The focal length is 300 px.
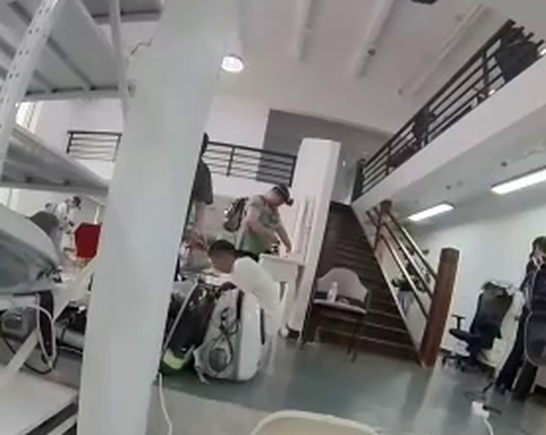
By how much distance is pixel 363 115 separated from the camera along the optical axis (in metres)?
6.459

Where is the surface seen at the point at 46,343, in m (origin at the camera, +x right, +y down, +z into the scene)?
(-0.577, 0.290, 0.570)

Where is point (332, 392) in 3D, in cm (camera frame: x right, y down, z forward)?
(31.2, 80.4, 124.7)

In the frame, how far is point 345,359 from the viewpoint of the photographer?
2108mm

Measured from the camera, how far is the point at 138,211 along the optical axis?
33.82 inches

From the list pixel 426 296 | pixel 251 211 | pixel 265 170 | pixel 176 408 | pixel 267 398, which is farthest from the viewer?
pixel 265 170

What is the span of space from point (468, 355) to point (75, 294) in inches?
164.02

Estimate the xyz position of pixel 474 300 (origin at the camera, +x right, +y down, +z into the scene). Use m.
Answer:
(2.650, 0.899, 3.540)

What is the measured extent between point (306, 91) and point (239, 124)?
1.551m

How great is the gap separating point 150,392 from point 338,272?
6.513 feet

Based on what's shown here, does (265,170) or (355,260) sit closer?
(355,260)

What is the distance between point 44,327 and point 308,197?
9.288ft

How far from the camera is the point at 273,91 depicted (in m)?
6.351

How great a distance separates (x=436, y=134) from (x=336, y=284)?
2.845 m

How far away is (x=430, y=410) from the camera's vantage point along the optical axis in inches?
49.39

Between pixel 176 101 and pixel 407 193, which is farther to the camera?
pixel 407 193

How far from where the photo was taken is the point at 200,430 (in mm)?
829

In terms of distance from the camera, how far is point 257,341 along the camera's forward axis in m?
1.181

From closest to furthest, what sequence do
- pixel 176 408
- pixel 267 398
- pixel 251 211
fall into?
pixel 176 408
pixel 267 398
pixel 251 211

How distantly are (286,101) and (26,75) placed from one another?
6.272 meters

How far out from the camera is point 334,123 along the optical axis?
6.569 m

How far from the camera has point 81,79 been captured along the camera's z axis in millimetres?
1000
